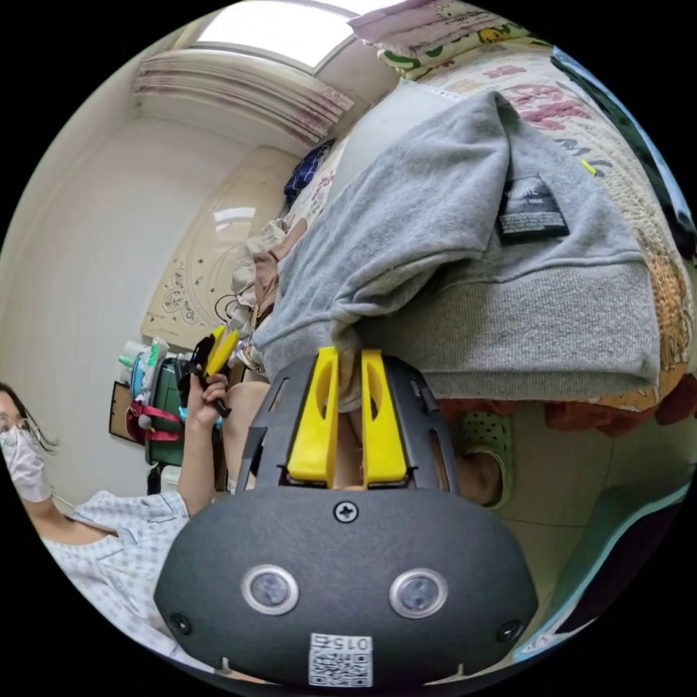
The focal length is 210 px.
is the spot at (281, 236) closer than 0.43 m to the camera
no
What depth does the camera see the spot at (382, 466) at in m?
0.061 m
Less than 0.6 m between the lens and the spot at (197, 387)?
yes
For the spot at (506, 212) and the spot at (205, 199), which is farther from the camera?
the spot at (205, 199)
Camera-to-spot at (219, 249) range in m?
1.177 m
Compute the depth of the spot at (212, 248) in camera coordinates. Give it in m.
1.157 m
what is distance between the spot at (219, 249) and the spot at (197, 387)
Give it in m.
1.258 m
